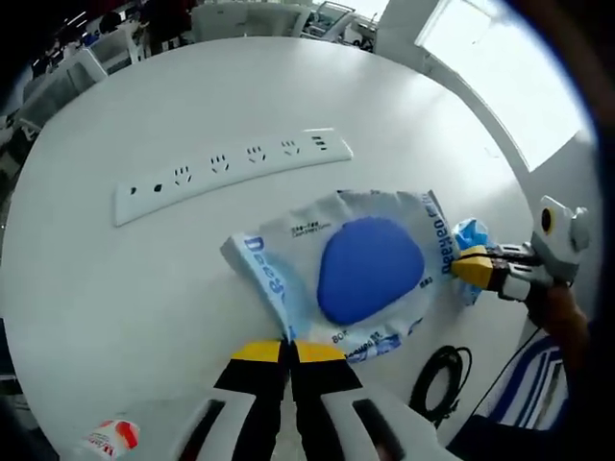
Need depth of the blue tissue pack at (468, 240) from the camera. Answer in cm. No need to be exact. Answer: 21 cm
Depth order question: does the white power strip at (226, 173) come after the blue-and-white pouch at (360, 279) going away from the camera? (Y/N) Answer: Y
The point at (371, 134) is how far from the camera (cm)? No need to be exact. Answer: 25 cm
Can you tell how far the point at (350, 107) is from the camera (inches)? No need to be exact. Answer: 11 in
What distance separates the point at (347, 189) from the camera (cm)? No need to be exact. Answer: 22 cm
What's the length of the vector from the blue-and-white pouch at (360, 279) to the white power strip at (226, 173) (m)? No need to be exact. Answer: 0.17 m
